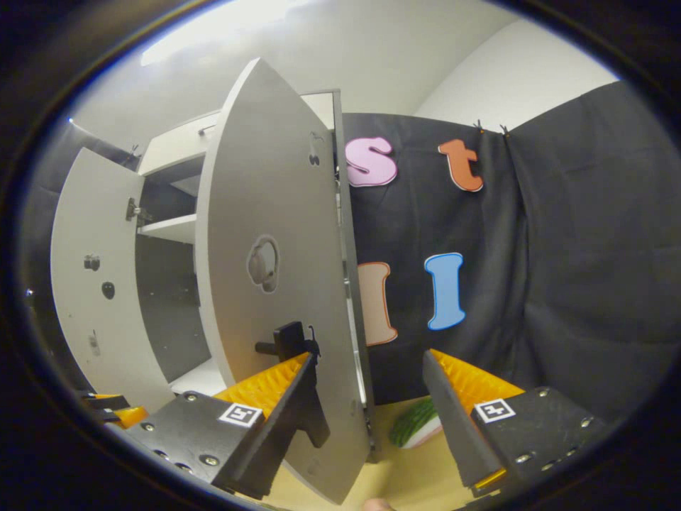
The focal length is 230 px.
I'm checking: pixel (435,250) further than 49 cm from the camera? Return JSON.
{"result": true}
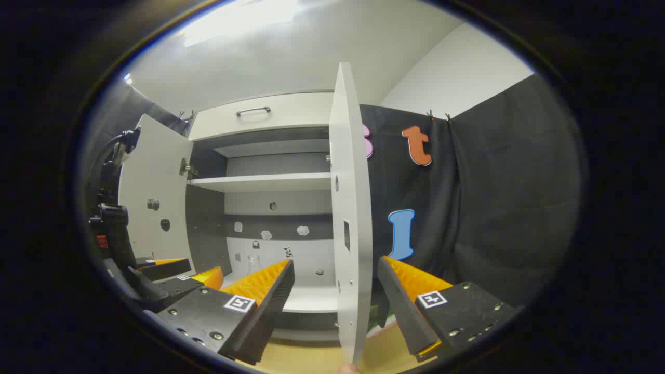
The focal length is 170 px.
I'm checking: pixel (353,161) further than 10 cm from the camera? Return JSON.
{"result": true}
